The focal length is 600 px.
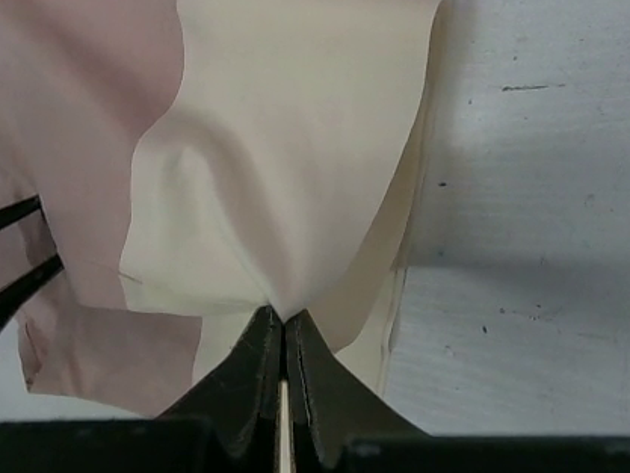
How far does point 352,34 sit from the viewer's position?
0.144 metres

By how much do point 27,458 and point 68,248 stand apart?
20.1cm

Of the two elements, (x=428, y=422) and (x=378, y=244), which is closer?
(x=378, y=244)

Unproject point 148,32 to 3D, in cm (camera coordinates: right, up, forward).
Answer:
(-5.1, 6.3, 17.8)

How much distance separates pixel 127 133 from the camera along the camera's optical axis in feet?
0.596

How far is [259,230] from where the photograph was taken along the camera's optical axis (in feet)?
0.495

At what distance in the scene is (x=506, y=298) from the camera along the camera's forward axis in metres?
0.158

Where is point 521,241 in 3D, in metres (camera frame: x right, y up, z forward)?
(0.051, -0.001, 0.150)

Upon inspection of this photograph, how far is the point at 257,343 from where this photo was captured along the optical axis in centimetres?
11.4

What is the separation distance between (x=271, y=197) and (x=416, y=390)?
0.256ft

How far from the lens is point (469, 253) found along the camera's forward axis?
0.522 feet

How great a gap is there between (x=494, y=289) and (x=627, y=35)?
0.069m

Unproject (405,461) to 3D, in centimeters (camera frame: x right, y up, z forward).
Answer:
(0.5, -1.2, 3.3)

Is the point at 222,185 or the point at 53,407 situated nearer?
the point at 222,185

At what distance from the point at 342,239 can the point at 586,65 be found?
0.068 metres

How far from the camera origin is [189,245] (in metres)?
0.158

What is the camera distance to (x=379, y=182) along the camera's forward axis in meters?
0.150

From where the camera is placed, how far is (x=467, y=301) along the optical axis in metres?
0.165

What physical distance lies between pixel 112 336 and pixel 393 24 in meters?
0.183

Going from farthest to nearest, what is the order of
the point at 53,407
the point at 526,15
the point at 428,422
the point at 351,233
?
1. the point at 53,407
2. the point at 428,422
3. the point at 351,233
4. the point at 526,15

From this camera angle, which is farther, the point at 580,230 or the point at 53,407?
the point at 53,407

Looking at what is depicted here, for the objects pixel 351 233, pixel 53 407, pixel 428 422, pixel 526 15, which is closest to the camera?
pixel 526 15

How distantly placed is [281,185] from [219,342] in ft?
0.294
